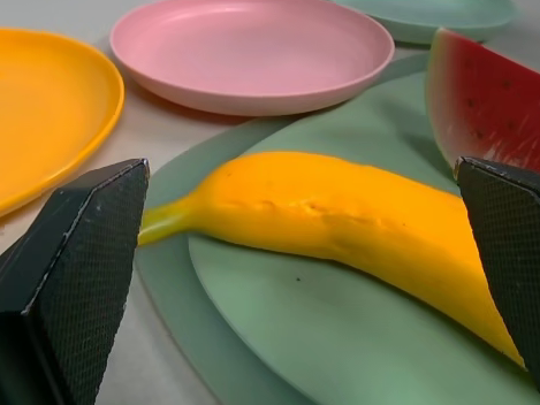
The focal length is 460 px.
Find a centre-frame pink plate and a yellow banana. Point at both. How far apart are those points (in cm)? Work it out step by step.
Centre-frame pink plate: pixel (230, 52), depth ≈ 33.5 cm
Yellow banana: pixel (381, 223), depth ≈ 16.0 cm
Gap in the image plane ≈ 11.3 cm
Depth gap = 33.5 − 16.0 = 17.5 cm
Distance = √(gap in the image plane² + depth gap²) = √(11.3² + 17.5²) = 20.8 cm
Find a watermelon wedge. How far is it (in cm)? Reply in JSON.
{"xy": [494, 109], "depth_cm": 21.9}
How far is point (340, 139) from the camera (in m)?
0.253
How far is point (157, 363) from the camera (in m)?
0.145
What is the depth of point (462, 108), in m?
0.230
